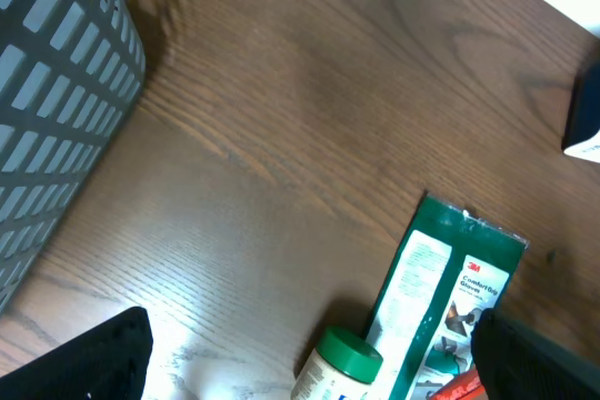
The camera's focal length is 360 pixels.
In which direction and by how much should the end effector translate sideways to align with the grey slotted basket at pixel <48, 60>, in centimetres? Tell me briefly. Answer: Estimate: 13.6 centimeters left.
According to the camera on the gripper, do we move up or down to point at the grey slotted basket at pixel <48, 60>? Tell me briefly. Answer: Up.
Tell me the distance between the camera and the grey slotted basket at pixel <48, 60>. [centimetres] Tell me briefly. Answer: I'd say 18.7 centimeters.
